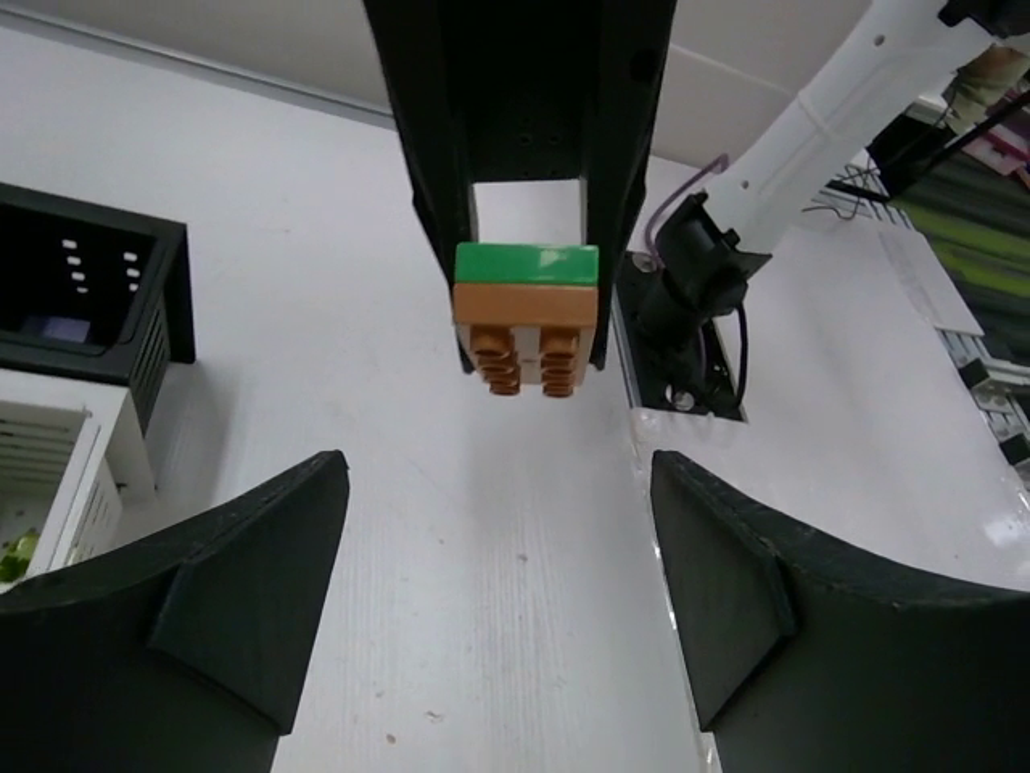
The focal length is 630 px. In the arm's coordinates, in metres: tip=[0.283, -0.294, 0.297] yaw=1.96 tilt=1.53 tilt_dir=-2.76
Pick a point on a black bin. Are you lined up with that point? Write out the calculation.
Black bin: at (94, 277)
Where the gripper would land, going straight down: (355, 695)
Gap right in the picture ≈ -0.192 m
Gap up in the picture ≈ 0.196 m
Picture right, in the arm's axes = (cos(yaw), sin(yaw)) = (cos(1.96), sin(1.96)) = (-0.379, 0.925)
Picture up, in the arm's axes = (-sin(yaw), cos(yaw)) = (-0.925, -0.379)
Move = gap right * picture right + gap up * picture up = -0.192 * (-0.379, 0.925) + 0.196 * (-0.925, -0.379) = (-0.109, -0.252) m
Goal = tip + move = (0.283, -0.294) + (-0.109, -0.252) = (0.174, -0.546) m
Distance to move = sqrt((-0.109)^2 + (-0.252)^2) = 0.275 m
Lined up (within 0.02 m)? 0.275 >= 0.02, so no
